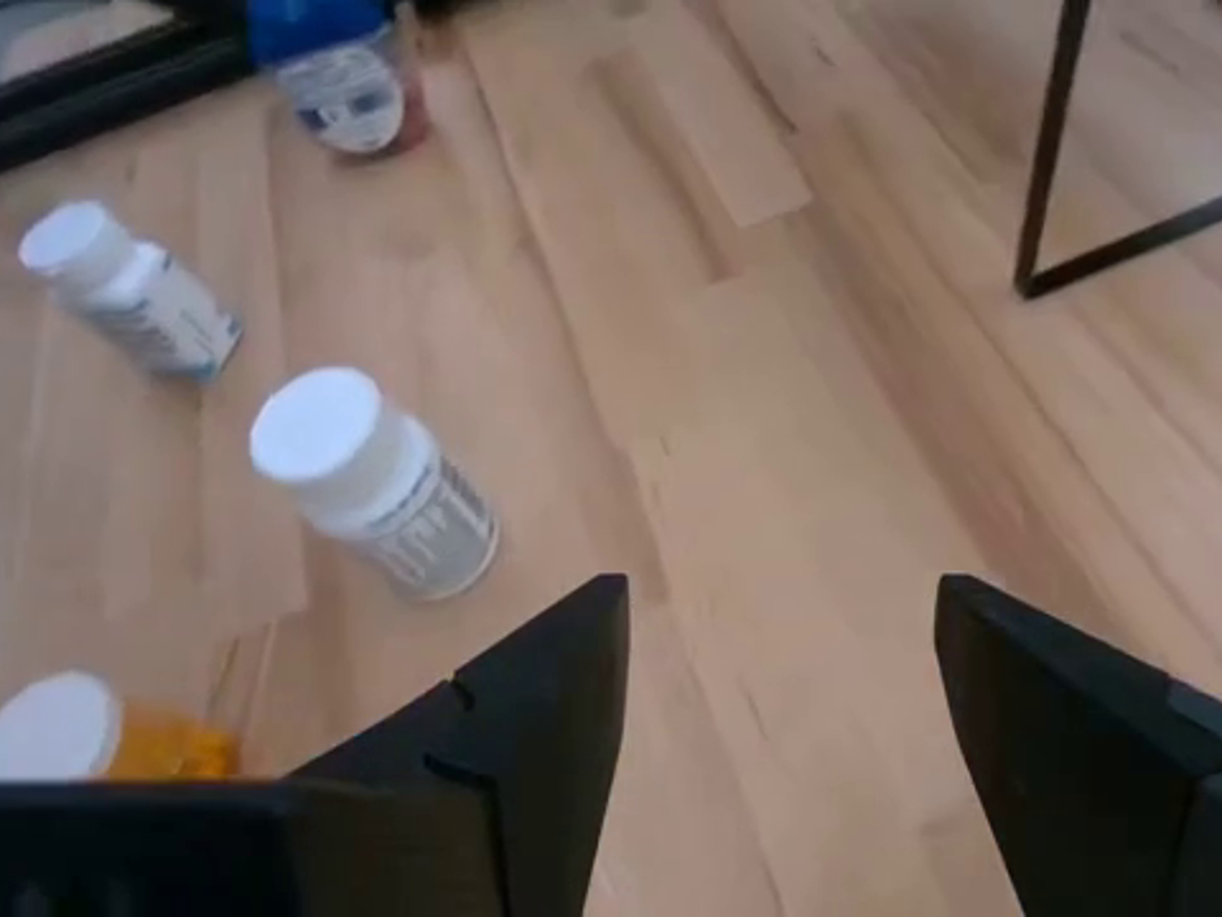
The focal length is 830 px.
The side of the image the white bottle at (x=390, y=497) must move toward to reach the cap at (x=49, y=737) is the left.
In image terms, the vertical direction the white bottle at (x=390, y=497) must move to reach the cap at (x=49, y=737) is down.
